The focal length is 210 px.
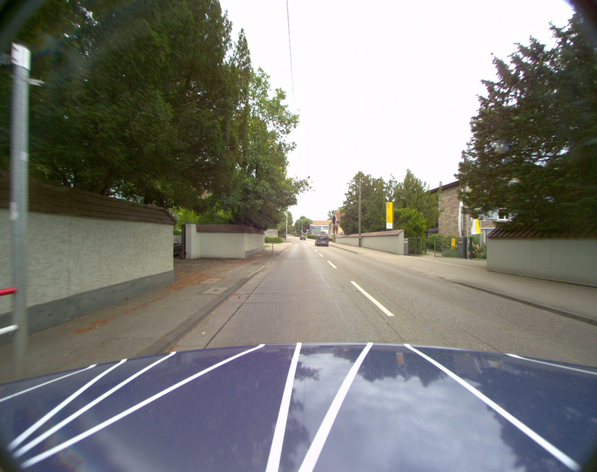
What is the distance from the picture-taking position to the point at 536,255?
743 centimetres

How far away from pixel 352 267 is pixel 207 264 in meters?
8.17

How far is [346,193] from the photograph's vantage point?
4075cm

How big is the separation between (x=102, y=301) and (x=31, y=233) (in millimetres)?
1696

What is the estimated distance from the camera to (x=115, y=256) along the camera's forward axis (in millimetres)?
4445

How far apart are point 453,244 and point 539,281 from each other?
20327 millimetres

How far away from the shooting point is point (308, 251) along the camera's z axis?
75.7 ft

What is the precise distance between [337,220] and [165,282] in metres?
76.0

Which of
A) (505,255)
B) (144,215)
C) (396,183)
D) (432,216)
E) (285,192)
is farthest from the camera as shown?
(396,183)

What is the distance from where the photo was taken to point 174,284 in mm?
6846

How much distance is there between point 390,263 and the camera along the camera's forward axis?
43.6ft

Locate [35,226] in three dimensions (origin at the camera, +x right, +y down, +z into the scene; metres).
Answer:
(-3.88, -0.18, 3.08)

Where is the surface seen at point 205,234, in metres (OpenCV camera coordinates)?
(-6.20, -0.28, 13.74)

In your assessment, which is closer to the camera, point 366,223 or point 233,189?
point 233,189

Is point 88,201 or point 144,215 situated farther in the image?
point 144,215

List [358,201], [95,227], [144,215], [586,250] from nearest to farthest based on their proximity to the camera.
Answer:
[95,227], [144,215], [586,250], [358,201]

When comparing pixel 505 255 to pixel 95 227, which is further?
pixel 505 255

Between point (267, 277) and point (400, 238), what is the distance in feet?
44.5

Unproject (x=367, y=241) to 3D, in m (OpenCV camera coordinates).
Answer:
(8.64, 0.39, 26.77)

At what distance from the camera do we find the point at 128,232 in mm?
4757

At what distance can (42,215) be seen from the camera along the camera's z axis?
3.15 metres

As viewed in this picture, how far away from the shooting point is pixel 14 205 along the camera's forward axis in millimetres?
2892

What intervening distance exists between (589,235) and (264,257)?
15.2 m
